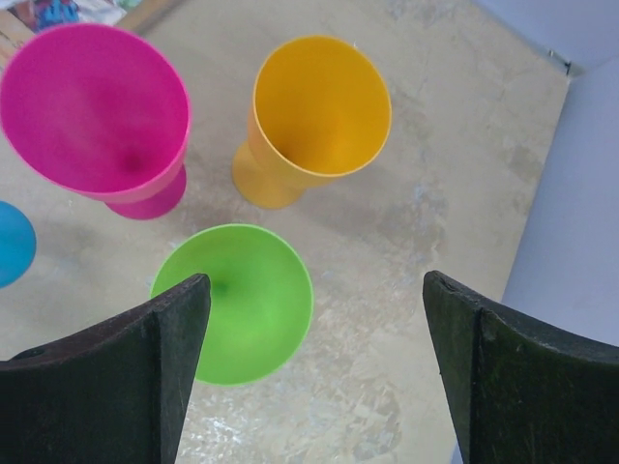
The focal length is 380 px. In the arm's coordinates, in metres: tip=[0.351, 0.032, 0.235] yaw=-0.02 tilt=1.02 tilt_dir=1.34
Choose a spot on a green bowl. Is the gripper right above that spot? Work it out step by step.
Green bowl: at (261, 282)
Spot straight below the gripper: (264, 276)
Error right in the image ≈ 0.001 m
Error up in the image ≈ -0.004 m
Image right, in the arm's axes = (cos(yaw), sin(yaw)) = (cos(-0.02), sin(-0.02)) = (1.000, -0.020)
Image up, in the arm's axes = (-sin(yaw), cos(yaw)) = (0.020, 1.000)
Move = error right · image right + error up · image up = 0.001 · (1.000, -0.020) + (-0.004) · (0.020, 1.000) = (0.001, -0.004) m
Target = tip + move = (0.351, 0.032) + (0.001, -0.004) = (0.352, 0.028) m
Length of the move = √(0.001² + (-0.004)²) = 0.004 m
Lined up (within 0.02 m)? 0.004 < 0.02, so yes
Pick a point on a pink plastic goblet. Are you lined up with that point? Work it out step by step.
Pink plastic goblet: at (95, 113)
Spot straight below the gripper: (264, 276)
Error right in the image ≈ -0.105 m
Error up in the image ≈ 0.101 m
Image right, in the arm's axes = (cos(yaw), sin(yaw)) = (cos(-0.02), sin(-0.02)) = (1.000, -0.020)
Image up, in the arm's axes = (-sin(yaw), cos(yaw)) = (0.020, 1.000)
Move = error right · image right + error up · image up = -0.105 · (1.000, -0.020) + 0.101 · (0.020, 1.000) = (-0.103, 0.103) m
Target = tip + move = (0.351, 0.032) + (-0.103, 0.103) = (0.248, 0.135) m
Length of the move = √((-0.103)² + 0.103²) = 0.146 m
Lined up (within 0.02 m)? 0.146 ≥ 0.02, so no
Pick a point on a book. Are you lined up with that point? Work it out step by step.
Book: at (24, 18)
Spot straight below the gripper: (264, 276)
Error right in the image ≈ -0.181 m
Error up in the image ≈ 0.210 m
Image right, in the arm's axes = (cos(yaw), sin(yaw)) = (cos(-0.02), sin(-0.02)) = (1.000, -0.020)
Image up, in the arm's axes = (-sin(yaw), cos(yaw)) = (0.020, 1.000)
Move = error right · image right + error up · image up = -0.181 · (1.000, -0.020) + 0.210 · (0.020, 1.000) = (-0.177, 0.214) m
Target = tip + move = (0.351, 0.032) + (-0.177, 0.214) = (0.174, 0.246) m
Length of the move = √((-0.177)² + 0.214²) = 0.278 m
Lined up (within 0.02 m)? 0.278 ≥ 0.02, so no
